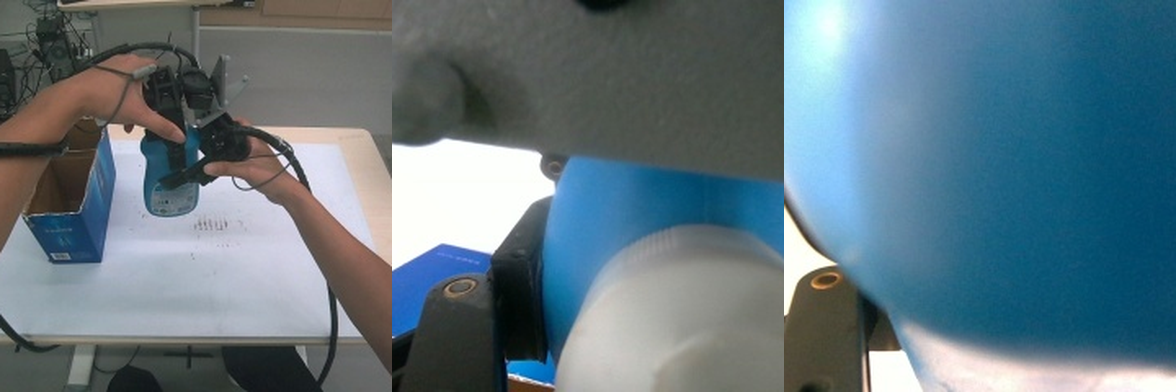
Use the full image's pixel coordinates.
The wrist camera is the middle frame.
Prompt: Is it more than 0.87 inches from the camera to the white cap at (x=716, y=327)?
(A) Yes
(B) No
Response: (A)

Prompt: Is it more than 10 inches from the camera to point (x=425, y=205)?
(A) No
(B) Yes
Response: (B)

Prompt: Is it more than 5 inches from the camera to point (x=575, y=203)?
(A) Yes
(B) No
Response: (B)

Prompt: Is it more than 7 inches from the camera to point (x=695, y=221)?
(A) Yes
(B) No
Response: (B)

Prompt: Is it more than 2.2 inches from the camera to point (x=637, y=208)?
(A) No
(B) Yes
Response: (B)

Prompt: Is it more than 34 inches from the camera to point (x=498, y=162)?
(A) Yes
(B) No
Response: (B)

